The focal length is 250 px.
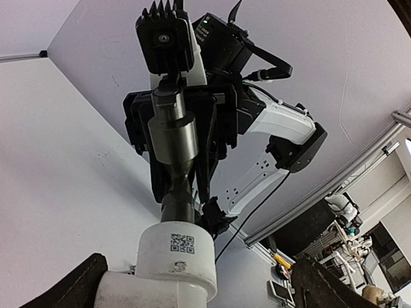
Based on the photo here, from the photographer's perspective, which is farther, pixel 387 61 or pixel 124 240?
pixel 387 61

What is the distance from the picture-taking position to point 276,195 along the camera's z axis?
81.5 cm

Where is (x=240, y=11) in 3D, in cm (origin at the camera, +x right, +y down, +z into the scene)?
(10.0, -40.4, 61.4)

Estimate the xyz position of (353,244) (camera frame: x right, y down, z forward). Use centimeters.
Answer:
(167.9, 104.7, 233.1)

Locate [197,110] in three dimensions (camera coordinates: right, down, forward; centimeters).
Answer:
(-0.6, -3.3, 18.3)

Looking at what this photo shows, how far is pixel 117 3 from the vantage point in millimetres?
649

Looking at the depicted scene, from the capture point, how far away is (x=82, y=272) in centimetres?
7.4

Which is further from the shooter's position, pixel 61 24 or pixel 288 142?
pixel 61 24

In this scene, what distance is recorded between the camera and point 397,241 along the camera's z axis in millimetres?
3786

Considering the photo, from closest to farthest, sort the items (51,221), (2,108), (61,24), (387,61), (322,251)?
1. (51,221)
2. (2,108)
3. (387,61)
4. (61,24)
5. (322,251)

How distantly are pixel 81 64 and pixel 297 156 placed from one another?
2.376 ft

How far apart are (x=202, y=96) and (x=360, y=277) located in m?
2.551

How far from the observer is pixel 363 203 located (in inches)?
188.91

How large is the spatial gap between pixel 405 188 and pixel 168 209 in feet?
20.548

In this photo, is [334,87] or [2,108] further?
[334,87]

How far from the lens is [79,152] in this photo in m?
0.573

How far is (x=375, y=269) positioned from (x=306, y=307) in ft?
9.607

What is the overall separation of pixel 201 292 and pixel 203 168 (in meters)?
0.082

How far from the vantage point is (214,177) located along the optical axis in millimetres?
821

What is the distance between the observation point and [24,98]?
0.512 meters

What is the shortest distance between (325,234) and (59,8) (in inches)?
124.11

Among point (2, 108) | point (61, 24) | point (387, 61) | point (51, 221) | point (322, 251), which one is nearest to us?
point (51, 221)

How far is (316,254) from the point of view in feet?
8.859
